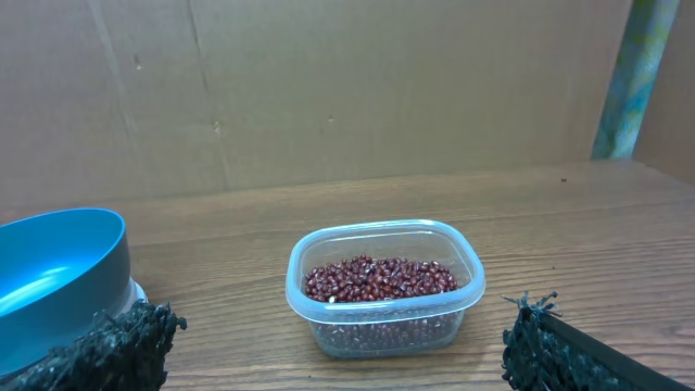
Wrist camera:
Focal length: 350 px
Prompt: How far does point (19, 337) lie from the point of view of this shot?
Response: 23.8 centimetres

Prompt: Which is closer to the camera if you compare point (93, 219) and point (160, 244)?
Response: point (93, 219)

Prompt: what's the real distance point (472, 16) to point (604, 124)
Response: 31.3 centimetres

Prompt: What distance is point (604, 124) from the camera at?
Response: 61.8 centimetres

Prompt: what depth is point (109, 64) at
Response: 54.3 centimetres

